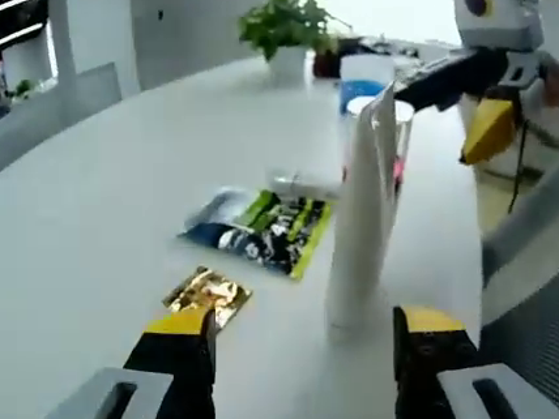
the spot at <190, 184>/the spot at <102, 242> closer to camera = spot at <102, 242>
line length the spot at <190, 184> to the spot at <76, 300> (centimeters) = 23.4
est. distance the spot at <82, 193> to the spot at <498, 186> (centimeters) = 221.0
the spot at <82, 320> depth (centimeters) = 21.5
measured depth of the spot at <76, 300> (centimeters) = 23.3
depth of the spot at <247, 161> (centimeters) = 44.3
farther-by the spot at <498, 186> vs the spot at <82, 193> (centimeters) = 112.1
